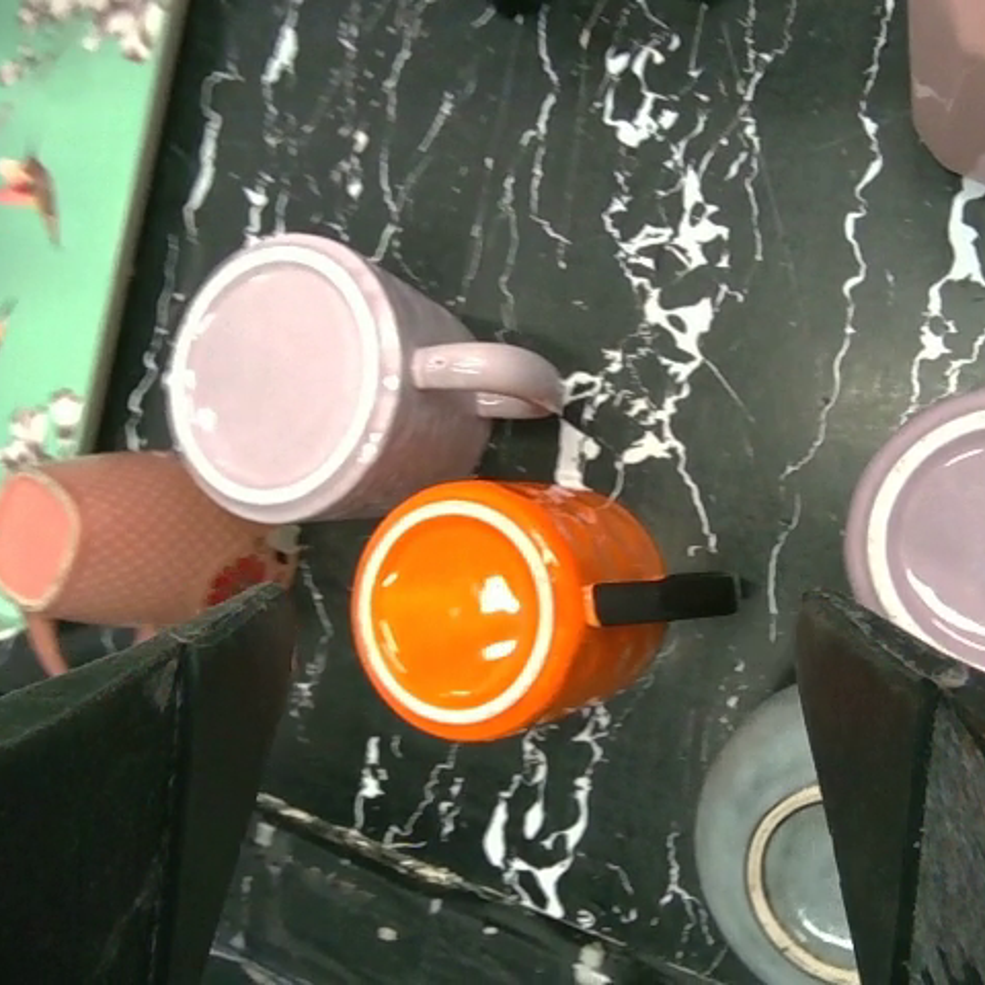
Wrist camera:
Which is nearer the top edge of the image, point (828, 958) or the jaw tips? the jaw tips
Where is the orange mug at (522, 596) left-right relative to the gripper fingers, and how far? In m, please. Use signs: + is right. -0.011
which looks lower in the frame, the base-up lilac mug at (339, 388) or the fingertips the fingertips
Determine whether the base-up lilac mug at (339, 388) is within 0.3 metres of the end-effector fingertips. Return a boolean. true
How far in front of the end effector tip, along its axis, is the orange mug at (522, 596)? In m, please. 0.069
